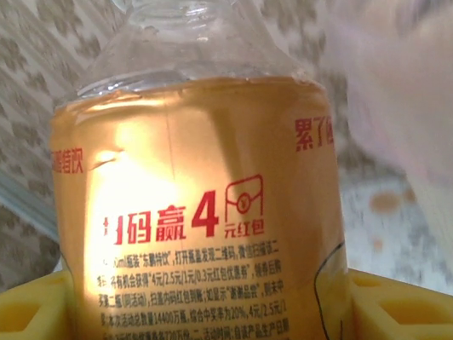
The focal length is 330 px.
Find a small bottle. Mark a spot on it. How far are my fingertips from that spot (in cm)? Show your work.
Where the fingertips would meet: at (217, 281), depth ≈ 9.3 cm
Small bottle: at (196, 178), depth ≈ 6.2 cm
Forward = object depth - fingertip depth = 6.2 - 9.3 = -3.1 cm
Right of the fingertips ≈ -0.4 cm
Down from the fingertips ≈ -3.1 cm
Straight-line distance = sqrt(forward^2 + right^2 + down^2) = sqrt((-3.1)^2 + (-0.4)^2 + (-3.1)^2) = 4.4 cm
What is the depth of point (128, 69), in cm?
7.1
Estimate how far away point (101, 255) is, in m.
0.06
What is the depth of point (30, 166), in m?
0.75
